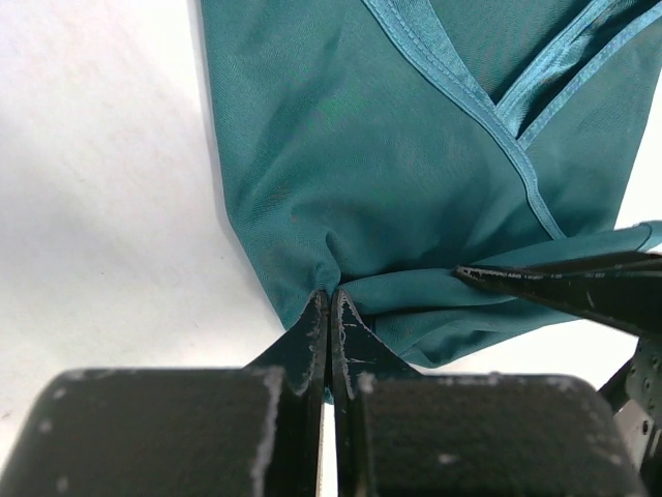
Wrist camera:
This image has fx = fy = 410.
1. how far the cloth at (393, 155) from pixel (64, 397)
Report lengths in centimeters. Just the number.
14.6
2. how far pixel (71, 34) from pixel (78, 46)
Report lengths in centimeters. Just the number.
0.3
3. how far pixel (341, 323) from pixel (348, 124)
Report lengths in centimeters. Just the number.
8.0
